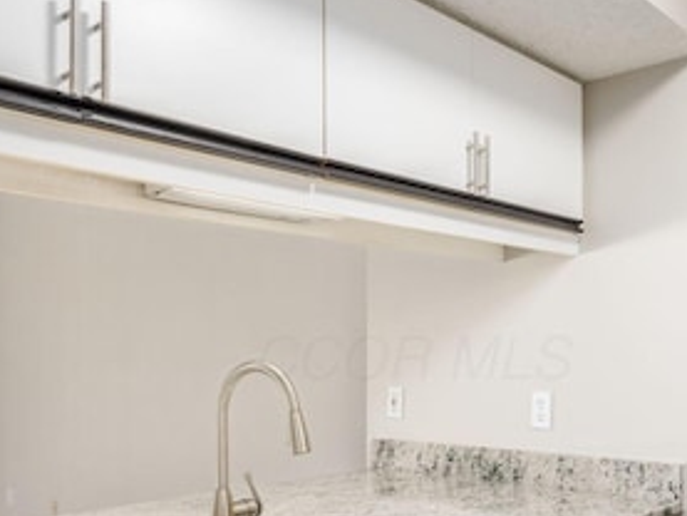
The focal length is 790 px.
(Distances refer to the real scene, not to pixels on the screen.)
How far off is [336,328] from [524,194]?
4.11 feet

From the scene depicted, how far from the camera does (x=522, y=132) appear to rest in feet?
6.99

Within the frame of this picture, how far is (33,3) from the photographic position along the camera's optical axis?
48.0 inches

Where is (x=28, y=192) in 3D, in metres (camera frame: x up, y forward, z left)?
(0.11, 1.47, 0.55)

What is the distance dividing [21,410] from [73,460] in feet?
0.99

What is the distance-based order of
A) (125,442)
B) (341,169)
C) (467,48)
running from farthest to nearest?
(125,442)
(467,48)
(341,169)

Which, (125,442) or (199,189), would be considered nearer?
(199,189)

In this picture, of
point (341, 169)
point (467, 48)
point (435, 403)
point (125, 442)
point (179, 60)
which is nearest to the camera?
point (179, 60)

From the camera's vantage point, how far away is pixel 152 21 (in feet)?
4.44

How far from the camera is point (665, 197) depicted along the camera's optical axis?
2.20 meters

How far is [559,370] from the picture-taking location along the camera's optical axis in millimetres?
2328

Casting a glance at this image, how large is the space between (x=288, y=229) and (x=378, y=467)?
3.53 feet

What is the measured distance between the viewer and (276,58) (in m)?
1.54

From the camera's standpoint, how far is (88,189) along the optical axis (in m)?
1.57

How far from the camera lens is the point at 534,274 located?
244 centimetres

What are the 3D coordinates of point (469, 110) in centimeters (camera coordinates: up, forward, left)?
(35, 195, -31)

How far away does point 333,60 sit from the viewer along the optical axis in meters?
1.64

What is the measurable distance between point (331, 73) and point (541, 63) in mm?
885

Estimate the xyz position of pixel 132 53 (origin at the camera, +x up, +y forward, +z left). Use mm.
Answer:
(312, 1323, 324)

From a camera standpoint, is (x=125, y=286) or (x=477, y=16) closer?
(x=477, y=16)

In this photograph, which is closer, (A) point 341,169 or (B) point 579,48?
(A) point 341,169

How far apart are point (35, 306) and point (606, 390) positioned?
7.33 ft

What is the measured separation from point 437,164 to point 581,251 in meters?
0.73
